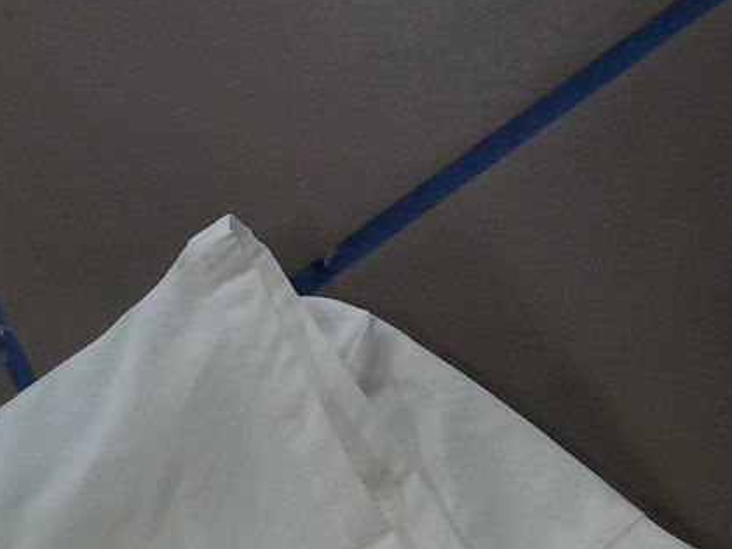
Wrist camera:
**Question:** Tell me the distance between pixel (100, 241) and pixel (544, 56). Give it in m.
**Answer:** About 0.190 m.

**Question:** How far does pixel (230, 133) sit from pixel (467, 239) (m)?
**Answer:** About 0.106 m.

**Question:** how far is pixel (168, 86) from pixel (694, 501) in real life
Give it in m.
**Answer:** About 0.252 m.

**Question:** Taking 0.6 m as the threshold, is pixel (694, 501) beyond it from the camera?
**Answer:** No.

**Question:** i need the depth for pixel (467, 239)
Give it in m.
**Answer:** About 0.295 m.

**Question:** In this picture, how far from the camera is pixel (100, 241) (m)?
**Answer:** About 0.329 m.

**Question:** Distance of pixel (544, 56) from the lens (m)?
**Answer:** About 0.302 m.

